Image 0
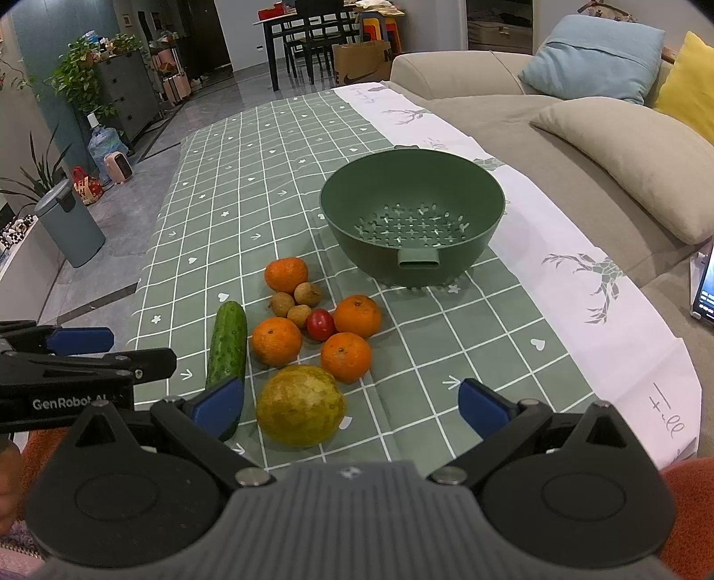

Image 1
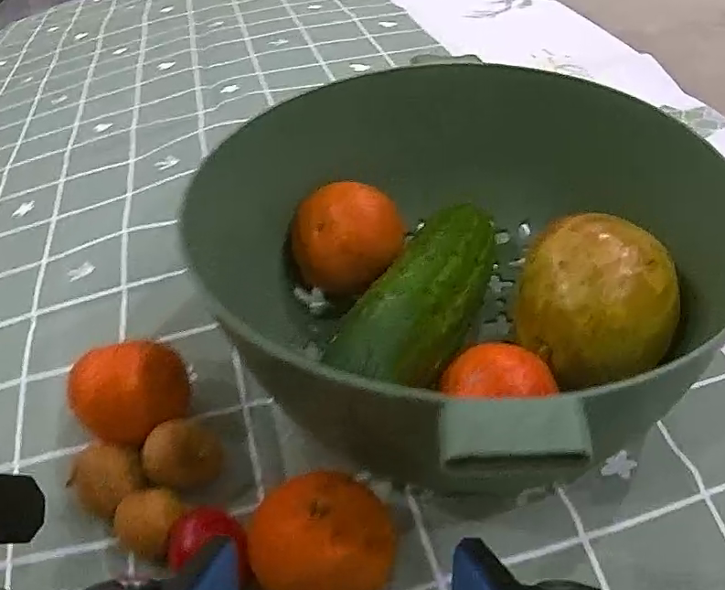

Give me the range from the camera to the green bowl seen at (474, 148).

307 mm

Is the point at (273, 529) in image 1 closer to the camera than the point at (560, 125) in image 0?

yes

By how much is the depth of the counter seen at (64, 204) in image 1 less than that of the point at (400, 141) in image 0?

187 mm

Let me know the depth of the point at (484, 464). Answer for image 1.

141 mm

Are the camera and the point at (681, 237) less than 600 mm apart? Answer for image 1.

yes

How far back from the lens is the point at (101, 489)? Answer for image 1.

215 mm

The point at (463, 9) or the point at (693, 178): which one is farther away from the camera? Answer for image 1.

the point at (463, 9)

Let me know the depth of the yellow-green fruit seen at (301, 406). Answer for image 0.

222 mm

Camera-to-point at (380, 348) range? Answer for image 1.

207 mm

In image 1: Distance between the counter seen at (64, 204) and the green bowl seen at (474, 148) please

252 mm

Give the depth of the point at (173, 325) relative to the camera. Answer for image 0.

364 mm

